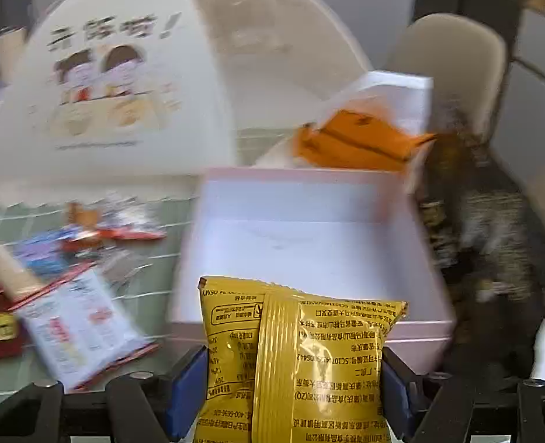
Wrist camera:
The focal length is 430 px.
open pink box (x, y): column 313, row 231
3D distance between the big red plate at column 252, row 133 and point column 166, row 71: not found
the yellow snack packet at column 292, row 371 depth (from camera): 0.120 m
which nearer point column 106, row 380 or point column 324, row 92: point column 106, row 380
